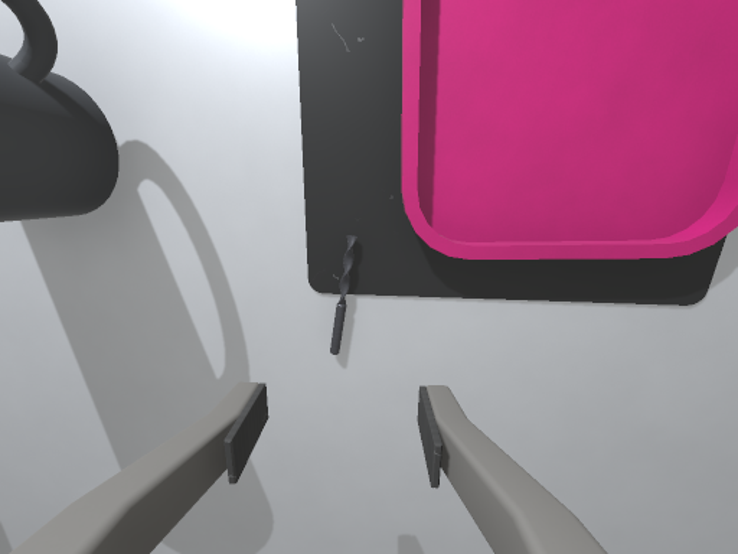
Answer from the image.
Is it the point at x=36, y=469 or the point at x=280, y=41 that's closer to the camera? The point at x=280, y=41 is in front.
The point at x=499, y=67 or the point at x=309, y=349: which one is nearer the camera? That's the point at x=499, y=67.
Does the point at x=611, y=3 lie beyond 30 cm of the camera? No
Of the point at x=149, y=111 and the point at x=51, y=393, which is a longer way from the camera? The point at x=51, y=393 lies farther out.
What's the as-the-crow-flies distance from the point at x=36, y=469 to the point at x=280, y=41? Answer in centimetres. About 35.4 cm, straight-line.
